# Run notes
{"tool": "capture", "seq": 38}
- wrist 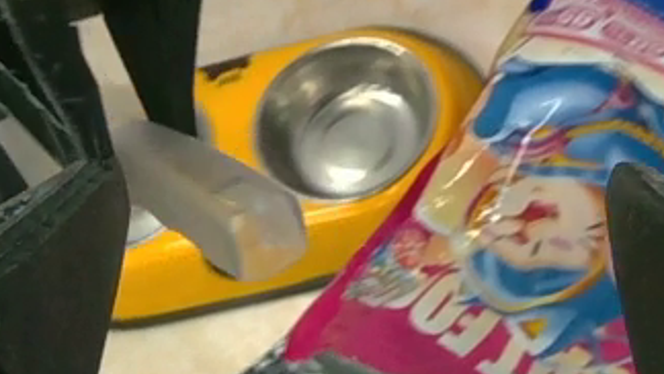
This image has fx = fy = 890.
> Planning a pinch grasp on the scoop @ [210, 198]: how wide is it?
roughly 0.026 meters
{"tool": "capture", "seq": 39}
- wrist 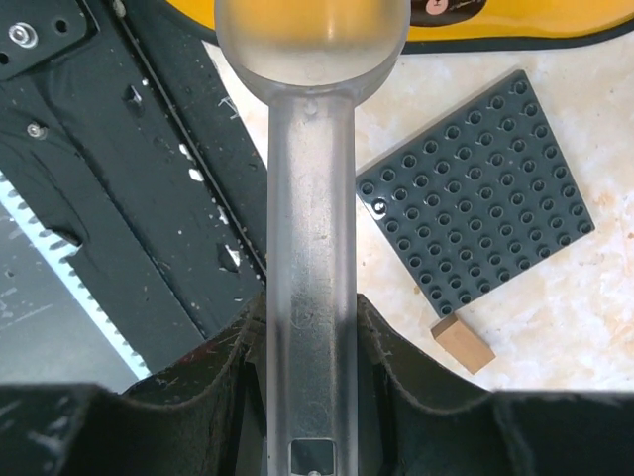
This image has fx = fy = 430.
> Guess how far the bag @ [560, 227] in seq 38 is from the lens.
roughly 0.414 meters
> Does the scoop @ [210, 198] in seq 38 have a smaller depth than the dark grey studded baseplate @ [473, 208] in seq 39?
yes
